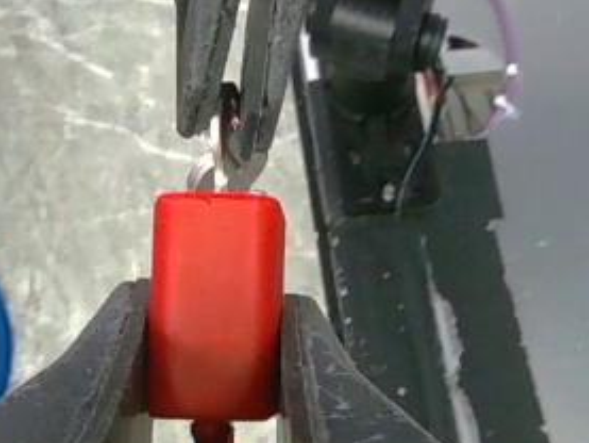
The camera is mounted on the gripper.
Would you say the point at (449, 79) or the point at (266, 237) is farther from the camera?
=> I think the point at (449, 79).
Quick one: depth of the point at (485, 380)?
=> Looks like 23.9 inches.
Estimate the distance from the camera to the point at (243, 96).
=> The depth is 5.3 inches.
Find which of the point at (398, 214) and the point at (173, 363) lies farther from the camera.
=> Farther: the point at (398, 214)
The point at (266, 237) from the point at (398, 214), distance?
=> I get 21.2 inches.
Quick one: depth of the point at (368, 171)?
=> Approximately 26.1 inches.
